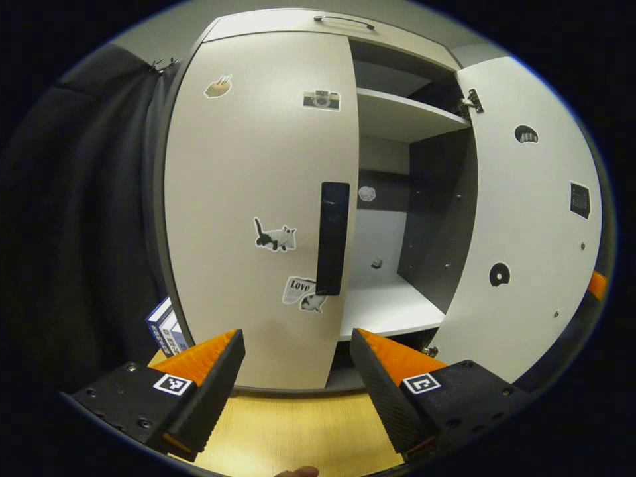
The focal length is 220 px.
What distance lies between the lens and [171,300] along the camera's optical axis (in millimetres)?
264

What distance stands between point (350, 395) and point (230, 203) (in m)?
0.661

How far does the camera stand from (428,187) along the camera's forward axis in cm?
44.4

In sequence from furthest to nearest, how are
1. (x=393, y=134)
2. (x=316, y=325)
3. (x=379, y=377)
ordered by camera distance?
(x=393, y=134) > (x=316, y=325) > (x=379, y=377)

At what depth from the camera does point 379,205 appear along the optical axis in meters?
0.546

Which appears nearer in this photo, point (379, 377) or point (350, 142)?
point (379, 377)

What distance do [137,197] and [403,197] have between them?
93.3 centimetres

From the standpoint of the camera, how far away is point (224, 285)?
10.45 inches

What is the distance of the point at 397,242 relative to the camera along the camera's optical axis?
1.873 ft

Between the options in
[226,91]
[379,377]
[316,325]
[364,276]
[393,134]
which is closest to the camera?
[379,377]

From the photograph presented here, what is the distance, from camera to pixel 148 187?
60.5 centimetres

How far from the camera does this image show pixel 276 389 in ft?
1.241

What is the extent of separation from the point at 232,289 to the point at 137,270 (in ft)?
2.174

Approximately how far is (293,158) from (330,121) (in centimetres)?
7.4

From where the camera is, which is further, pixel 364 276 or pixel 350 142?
pixel 364 276

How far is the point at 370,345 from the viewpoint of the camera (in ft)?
0.375

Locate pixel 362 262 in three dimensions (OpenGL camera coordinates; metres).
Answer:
(0.123, -0.075, -0.573)

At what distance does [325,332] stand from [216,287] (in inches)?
7.38

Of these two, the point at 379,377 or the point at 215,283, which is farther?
the point at 215,283

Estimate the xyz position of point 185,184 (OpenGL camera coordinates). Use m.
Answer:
(-0.166, 0.079, -0.223)

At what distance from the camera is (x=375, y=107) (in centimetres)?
30.0

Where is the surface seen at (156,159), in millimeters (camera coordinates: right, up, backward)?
(-216, 125, -206)

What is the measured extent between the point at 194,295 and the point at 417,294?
1.553ft
